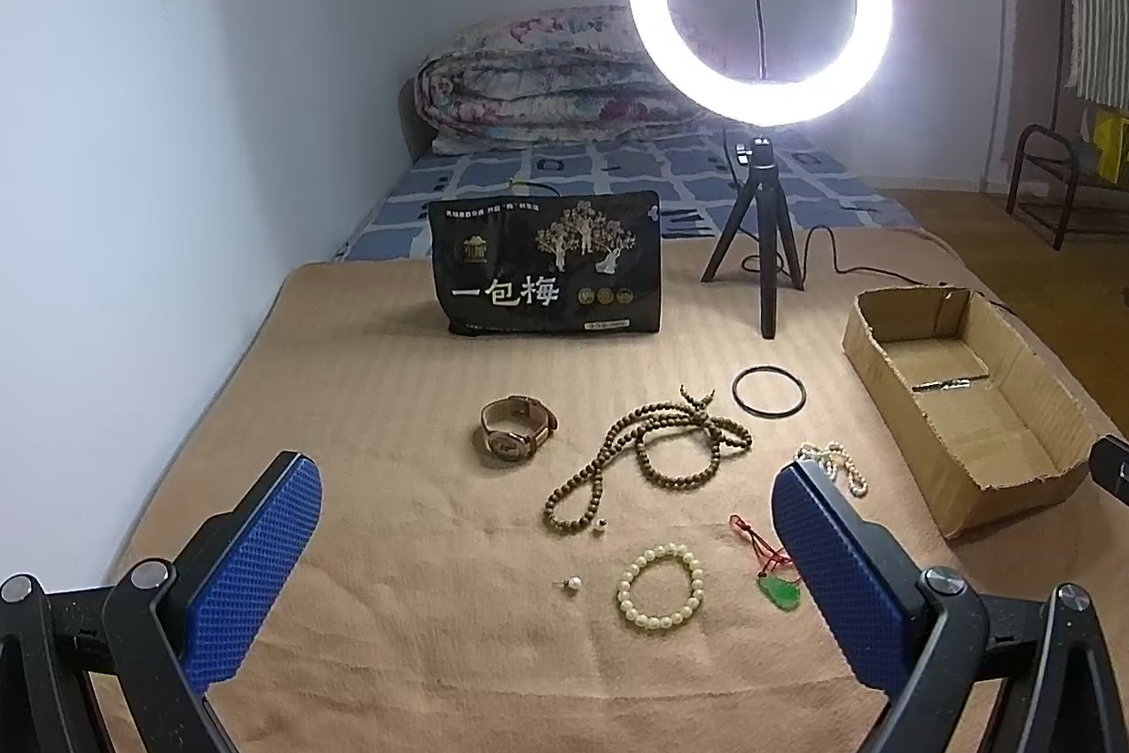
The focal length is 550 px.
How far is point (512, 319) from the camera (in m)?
0.58
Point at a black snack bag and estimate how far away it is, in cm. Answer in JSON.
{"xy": [546, 270], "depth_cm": 55.8}
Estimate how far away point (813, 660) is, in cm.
25.0
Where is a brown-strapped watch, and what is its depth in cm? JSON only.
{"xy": [513, 426], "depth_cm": 46.4}
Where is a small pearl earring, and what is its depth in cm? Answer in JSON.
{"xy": [572, 582], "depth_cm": 32.5}
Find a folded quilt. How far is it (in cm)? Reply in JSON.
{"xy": [539, 82], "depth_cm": 120.9}
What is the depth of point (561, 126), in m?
1.26
